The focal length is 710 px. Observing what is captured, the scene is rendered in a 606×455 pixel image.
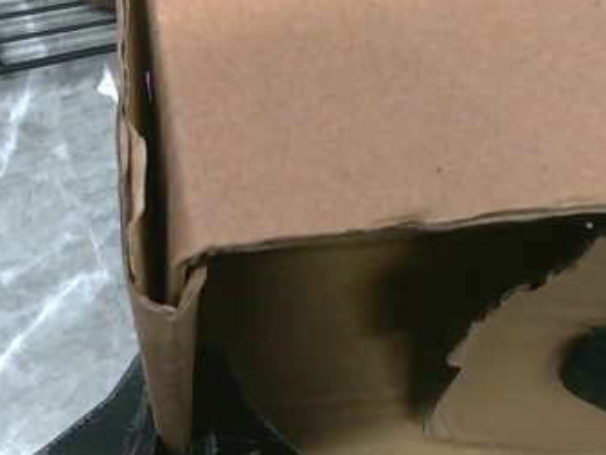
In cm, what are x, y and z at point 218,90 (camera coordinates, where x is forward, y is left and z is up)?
(6.7, 0.8, 1.3)

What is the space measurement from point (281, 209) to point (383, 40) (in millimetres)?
21

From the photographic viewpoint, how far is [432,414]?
0.508 ft

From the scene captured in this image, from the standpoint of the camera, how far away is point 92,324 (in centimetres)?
33.2

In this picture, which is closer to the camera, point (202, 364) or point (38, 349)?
point (202, 364)

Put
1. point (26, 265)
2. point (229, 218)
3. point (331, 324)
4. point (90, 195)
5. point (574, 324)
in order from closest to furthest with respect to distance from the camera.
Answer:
1. point (229, 218)
2. point (574, 324)
3. point (331, 324)
4. point (26, 265)
5. point (90, 195)

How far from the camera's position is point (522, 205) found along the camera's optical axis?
0.207 ft

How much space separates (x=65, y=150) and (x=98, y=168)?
2.0 centimetres

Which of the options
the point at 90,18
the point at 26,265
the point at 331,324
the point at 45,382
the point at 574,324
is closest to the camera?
the point at 574,324

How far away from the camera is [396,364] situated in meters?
0.159

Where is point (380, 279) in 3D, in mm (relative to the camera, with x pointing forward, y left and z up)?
(162, -17, -12)

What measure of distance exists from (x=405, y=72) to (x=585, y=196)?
20 mm

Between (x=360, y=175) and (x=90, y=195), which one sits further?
(x=90, y=195)

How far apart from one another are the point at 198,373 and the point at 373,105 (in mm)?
67

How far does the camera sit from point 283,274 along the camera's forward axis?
0.165 m

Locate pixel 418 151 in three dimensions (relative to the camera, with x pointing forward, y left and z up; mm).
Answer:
(65, -10, 7)

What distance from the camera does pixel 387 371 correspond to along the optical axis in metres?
0.159

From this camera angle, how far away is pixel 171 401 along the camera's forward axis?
0.285ft

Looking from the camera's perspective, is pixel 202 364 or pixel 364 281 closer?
pixel 202 364

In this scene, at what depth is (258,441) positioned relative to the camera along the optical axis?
3.50 inches

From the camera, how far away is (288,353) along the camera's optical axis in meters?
0.159

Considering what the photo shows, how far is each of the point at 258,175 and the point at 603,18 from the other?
3.9 cm

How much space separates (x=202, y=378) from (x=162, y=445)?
0.089 ft
